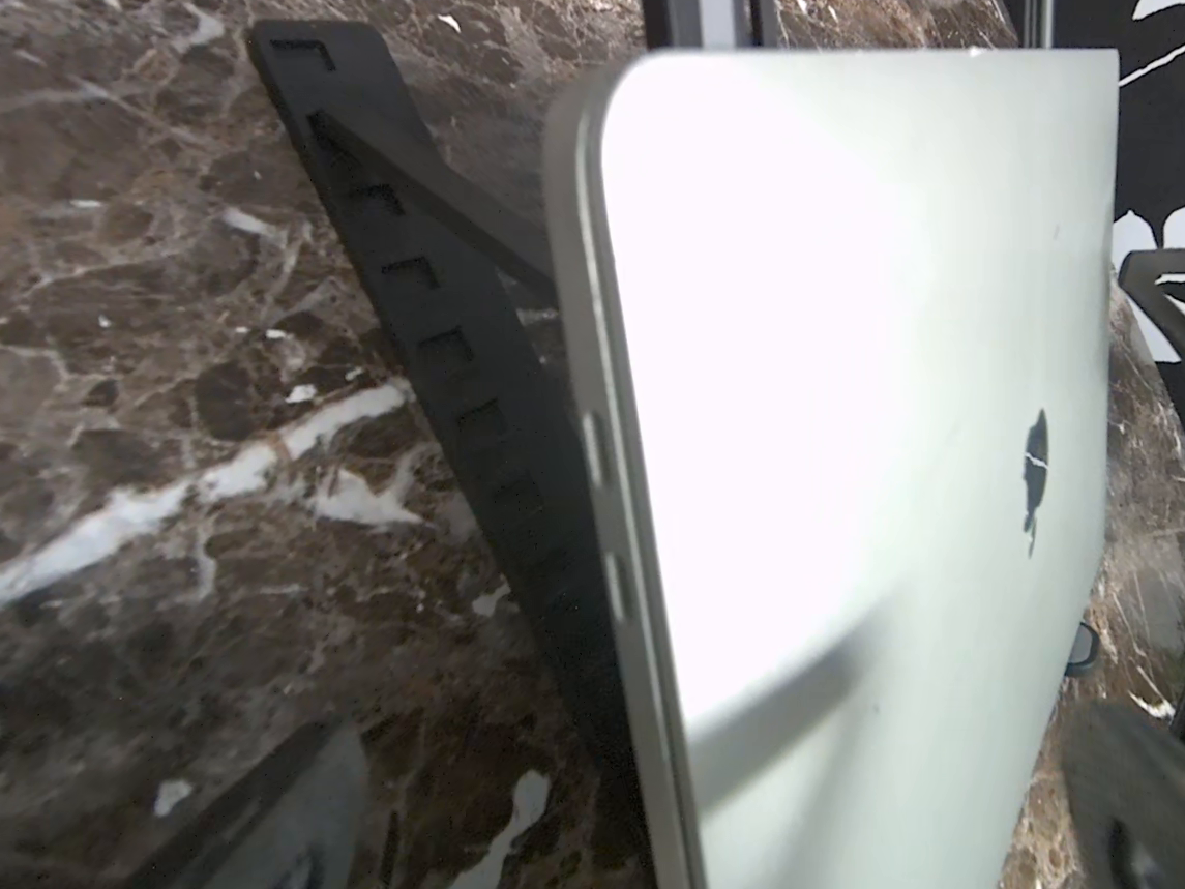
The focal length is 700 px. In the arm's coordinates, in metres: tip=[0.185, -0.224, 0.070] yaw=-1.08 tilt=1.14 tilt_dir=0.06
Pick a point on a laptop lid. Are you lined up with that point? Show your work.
Laptop lid: at (832, 267)
Where the gripper would land if it went straight down: (695, 749)
Gap right in the picture: about -0.008 m, ignoring height (the point only appears right of the landing spot because of the viewpoint)
Gap up in the picture: about 0.052 m
Picture right, in the arm's axes = (cos(yaw), sin(yaw)) = (cos(-1.08), sin(-1.08)) = (0.471, -0.882)
Picture up, in the arm's axes = (-sin(yaw), cos(yaw)) = (0.882, 0.471)
Move = gap right * picture right + gap up * picture up = -0.008 * (0.471, -0.882) + 0.052 * (0.882, 0.471) = (0.042, 0.032) m
Target = tip + move = (0.185, -0.224) + (0.042, 0.032) = (0.227, -0.192) m
Length of the move = sqrt(0.042^2 + 0.032^2) = 0.053 m
Lined up (within 0.02 m)? 0.053 >= 0.02, so no
